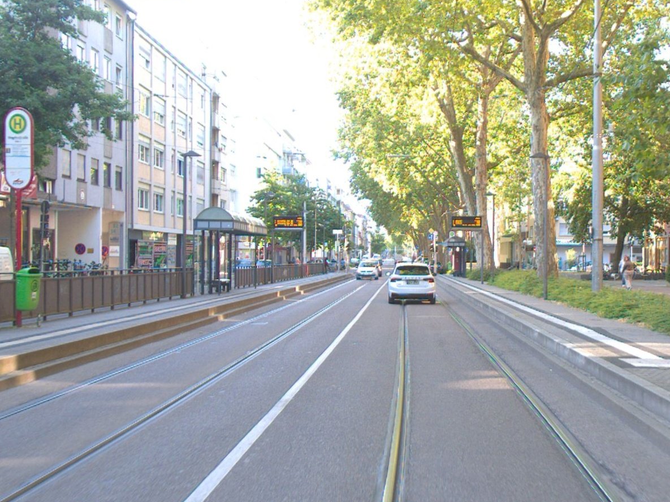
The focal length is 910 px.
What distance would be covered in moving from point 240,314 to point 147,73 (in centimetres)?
3670

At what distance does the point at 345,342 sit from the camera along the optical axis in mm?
16560

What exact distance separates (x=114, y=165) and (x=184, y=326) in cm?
3503

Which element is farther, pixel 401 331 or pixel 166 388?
pixel 401 331

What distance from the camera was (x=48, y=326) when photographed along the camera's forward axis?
17.3 meters

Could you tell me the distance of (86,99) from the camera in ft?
96.9

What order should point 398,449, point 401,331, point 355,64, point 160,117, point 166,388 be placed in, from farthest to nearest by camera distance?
point 160,117 → point 355,64 → point 401,331 → point 166,388 → point 398,449

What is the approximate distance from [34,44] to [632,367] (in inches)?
998

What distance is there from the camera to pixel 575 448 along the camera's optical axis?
24.2 ft

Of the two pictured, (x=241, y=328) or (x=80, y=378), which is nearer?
(x=80, y=378)

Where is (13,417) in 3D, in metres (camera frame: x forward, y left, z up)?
(9.28, 3.14, -1.56)

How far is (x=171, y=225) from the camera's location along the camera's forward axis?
64.5 meters

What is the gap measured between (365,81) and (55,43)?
3159 cm

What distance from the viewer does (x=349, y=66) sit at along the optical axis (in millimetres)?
53756

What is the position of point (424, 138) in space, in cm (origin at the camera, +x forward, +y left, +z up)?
(7833, -771, 925)

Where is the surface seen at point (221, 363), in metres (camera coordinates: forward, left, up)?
(13.69, 1.66, -1.58)

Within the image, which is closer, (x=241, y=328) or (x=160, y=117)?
(x=241, y=328)

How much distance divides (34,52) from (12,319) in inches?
555

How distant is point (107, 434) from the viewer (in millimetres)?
8297

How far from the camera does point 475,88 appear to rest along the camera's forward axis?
55.2 metres

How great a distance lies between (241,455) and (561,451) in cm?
254

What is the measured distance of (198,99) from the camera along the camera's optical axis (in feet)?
241

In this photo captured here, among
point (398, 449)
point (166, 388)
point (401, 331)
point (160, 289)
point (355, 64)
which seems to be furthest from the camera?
point (355, 64)
